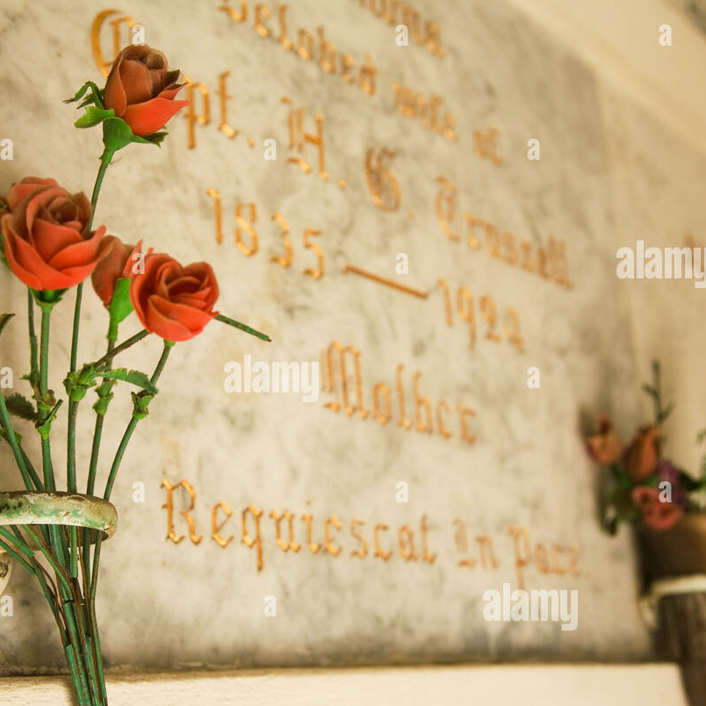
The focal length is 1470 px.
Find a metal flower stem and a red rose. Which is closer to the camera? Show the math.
Metal flower stem: pixel (121, 456), depth ≈ 69.3 cm
Red rose: pixel (49, 235), depth ≈ 61.8 cm
Depths: 61.8 < 69.3
Closer to the camera: red rose
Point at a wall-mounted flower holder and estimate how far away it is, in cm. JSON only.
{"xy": [703, 615], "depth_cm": 105.1}
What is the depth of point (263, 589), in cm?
80.8
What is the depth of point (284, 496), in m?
0.835
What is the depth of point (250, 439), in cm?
82.7
